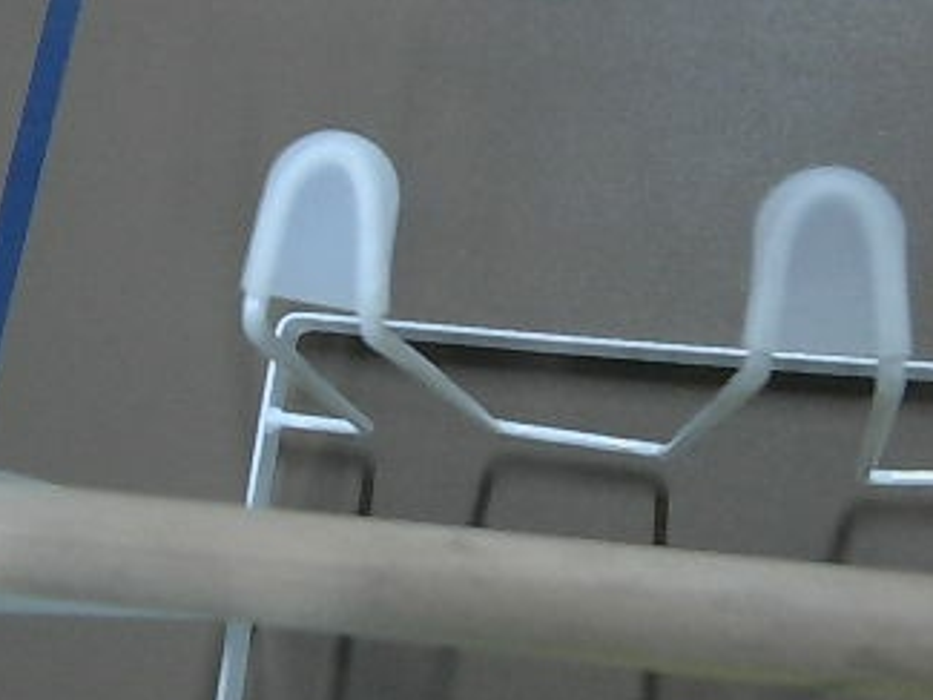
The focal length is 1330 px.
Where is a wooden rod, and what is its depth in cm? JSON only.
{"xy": [701, 615], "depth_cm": 14.5}
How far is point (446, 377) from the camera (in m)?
0.33
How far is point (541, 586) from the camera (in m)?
0.15
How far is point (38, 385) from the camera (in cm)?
34.9
